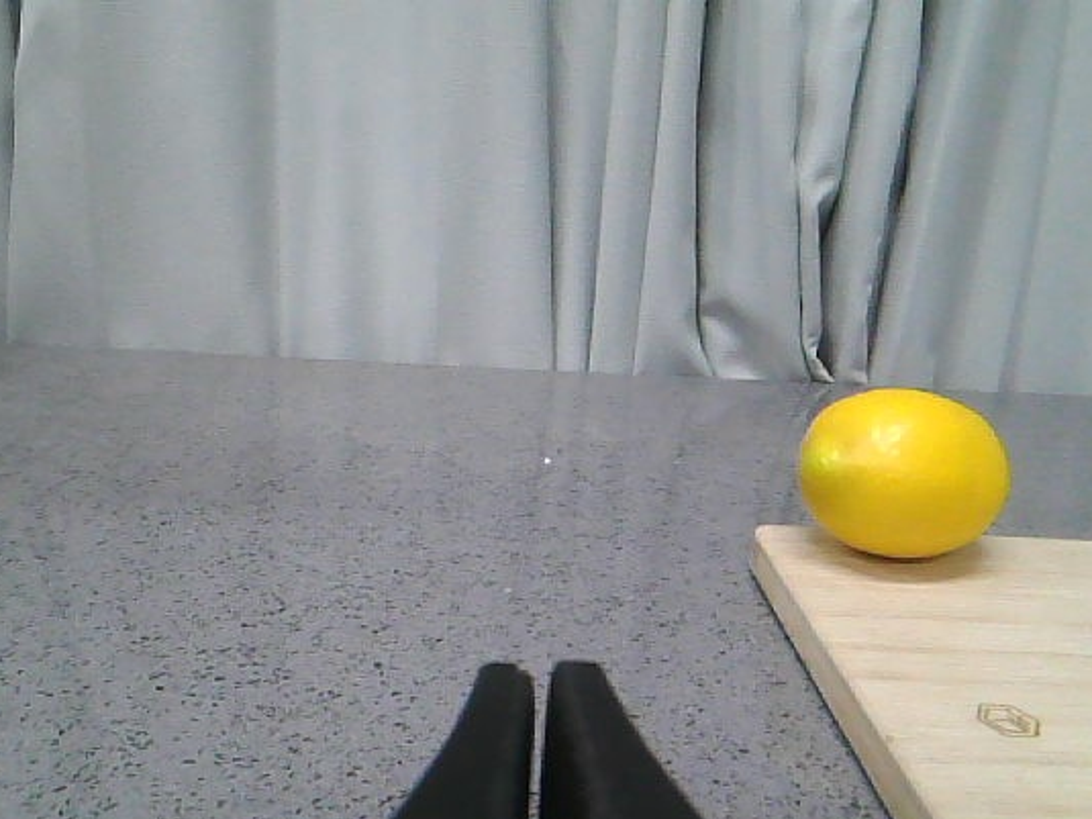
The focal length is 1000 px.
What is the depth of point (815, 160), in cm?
67.4
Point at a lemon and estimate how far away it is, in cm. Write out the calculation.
Pixel: (905, 478)
Opposite edges: (799, 472), (1009, 472)
Apparent size = 1009 − 799 = 210 px
Actual size ≈ 7.5 cm
Depth = focal length × actual size ÷ apparent size = 1000 × 7.5 ÷ 210 = 35.7 cm
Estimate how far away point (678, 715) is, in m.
0.314
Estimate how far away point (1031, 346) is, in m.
0.781
